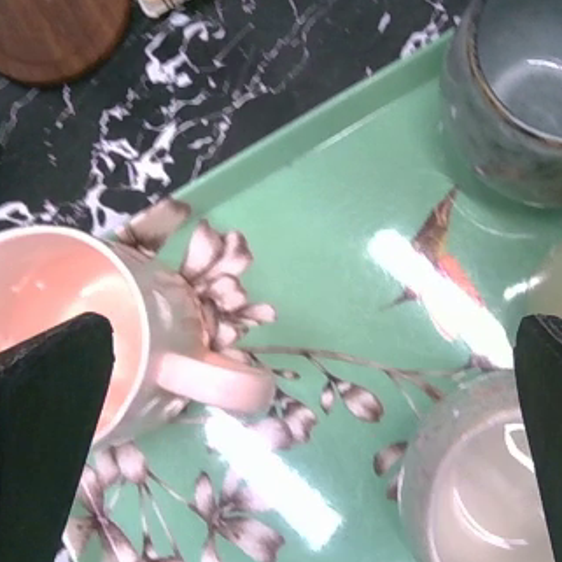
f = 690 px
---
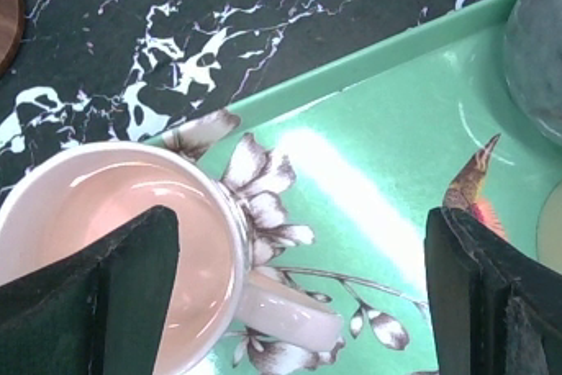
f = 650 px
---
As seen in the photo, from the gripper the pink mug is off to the left.
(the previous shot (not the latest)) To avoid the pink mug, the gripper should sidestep right.
